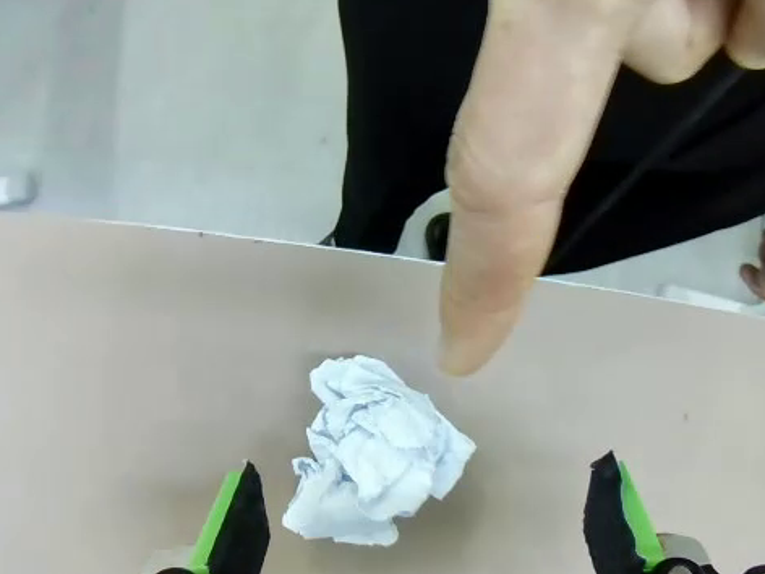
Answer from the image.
the crumpled white paper ball how wide -> 5 centimetres.
What's the spatial distance between the crumpled white paper ball seen at (x=378, y=449) and the table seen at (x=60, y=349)? -> 11 centimetres.
